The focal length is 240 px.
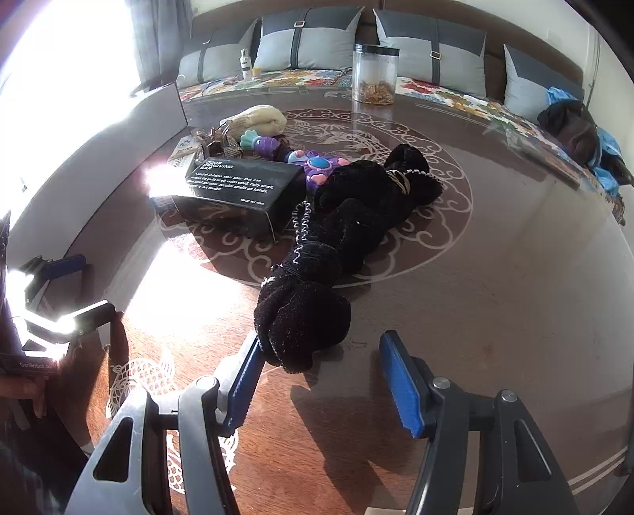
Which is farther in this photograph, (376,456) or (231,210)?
(231,210)

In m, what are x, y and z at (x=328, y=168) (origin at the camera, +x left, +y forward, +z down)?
(-0.006, 0.196, -0.088)

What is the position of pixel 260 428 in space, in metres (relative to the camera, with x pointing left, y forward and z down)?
(0.032, 0.107, 0.083)

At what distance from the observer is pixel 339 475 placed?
0.092m

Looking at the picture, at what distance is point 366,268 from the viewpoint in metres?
0.161

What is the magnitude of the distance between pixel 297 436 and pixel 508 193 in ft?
1.013

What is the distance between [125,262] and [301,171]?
0.180 metres

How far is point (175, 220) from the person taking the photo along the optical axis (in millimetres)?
199

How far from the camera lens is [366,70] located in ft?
1.034

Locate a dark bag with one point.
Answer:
[575, 131]

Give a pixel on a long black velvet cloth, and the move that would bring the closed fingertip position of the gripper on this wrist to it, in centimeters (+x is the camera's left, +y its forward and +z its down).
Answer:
(341, 238), offset (-1.0, 0.5, -5.5)

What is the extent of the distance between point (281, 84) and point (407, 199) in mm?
885

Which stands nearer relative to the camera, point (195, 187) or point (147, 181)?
point (195, 187)

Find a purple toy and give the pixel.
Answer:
[305, 161]

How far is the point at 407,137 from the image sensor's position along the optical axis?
0.274 meters

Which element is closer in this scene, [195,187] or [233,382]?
[233,382]

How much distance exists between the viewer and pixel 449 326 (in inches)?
5.31

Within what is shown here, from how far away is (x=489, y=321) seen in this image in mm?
134

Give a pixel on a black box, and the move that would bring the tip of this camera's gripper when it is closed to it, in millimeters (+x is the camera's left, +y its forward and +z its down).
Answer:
(242, 190), offset (57, 30, -93)

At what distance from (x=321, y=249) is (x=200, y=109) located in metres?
0.543

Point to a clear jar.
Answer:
(375, 73)

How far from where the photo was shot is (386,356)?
100 mm
